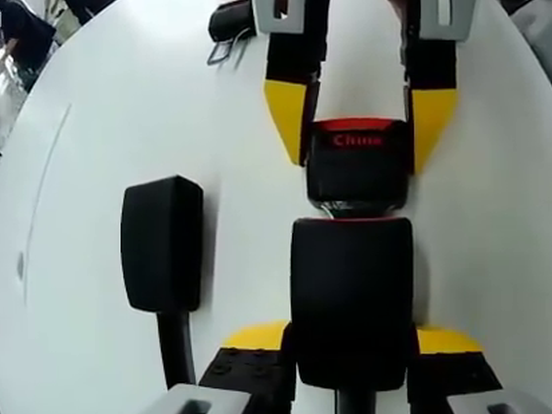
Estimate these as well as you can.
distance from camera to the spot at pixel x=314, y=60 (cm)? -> 11.6 cm
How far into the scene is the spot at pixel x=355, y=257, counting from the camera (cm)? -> 10.6 cm
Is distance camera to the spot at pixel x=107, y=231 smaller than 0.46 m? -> Yes
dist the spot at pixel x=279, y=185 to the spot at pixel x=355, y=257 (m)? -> 0.072 m
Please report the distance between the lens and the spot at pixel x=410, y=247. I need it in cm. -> 10.1 cm
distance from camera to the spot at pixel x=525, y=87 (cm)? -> 12.5 cm
